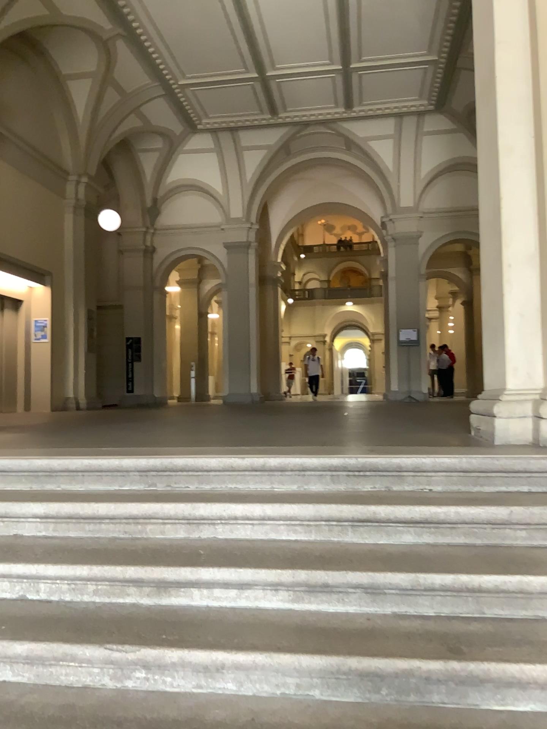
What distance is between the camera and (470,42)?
385cm

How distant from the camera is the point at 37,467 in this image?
8.96 feet

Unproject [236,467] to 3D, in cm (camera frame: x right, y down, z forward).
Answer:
(-16, 49, 273)

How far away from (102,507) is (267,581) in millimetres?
835

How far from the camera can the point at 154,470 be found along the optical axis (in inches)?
108

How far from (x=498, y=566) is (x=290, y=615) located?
2.38 feet

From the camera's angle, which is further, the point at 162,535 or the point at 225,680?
the point at 162,535

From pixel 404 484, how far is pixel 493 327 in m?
1.15

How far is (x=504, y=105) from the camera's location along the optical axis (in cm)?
325

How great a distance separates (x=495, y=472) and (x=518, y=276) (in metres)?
1.22

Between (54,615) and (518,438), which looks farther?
(518,438)

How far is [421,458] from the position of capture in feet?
8.50

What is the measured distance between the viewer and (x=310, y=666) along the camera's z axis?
1.74 meters

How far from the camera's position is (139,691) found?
5.76 ft

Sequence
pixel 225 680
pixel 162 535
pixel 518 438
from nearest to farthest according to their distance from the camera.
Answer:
pixel 225 680, pixel 162 535, pixel 518 438

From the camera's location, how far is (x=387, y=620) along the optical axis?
1901mm

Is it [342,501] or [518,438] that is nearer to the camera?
[342,501]

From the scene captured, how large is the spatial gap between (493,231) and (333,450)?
1.46m

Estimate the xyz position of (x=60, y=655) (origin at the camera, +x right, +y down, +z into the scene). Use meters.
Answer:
(-0.64, 0.90, 1.84)

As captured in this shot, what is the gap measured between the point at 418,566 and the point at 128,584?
100cm

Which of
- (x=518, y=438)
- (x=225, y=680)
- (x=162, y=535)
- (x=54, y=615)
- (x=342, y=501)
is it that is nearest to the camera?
(x=225, y=680)

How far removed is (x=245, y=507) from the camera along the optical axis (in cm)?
252

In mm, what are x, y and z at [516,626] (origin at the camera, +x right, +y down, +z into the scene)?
(744, 825, 1865)
